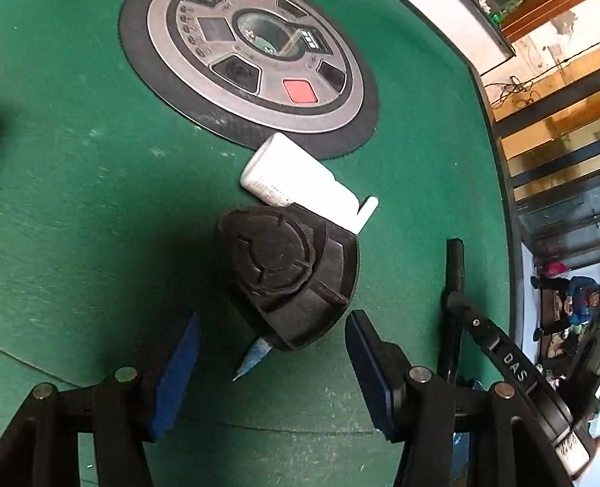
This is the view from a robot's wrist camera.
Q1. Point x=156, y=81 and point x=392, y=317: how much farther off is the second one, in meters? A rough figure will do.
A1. Approximately 0.06 metres.

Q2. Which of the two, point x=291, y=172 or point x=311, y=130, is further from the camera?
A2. Farther: point x=311, y=130

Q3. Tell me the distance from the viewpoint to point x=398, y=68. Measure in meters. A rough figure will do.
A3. Roughly 0.30 metres from the viewpoint.

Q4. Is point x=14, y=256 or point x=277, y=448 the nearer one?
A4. I'd say point x=14, y=256.

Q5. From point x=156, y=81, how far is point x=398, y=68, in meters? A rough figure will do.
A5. Close to 0.27 metres.

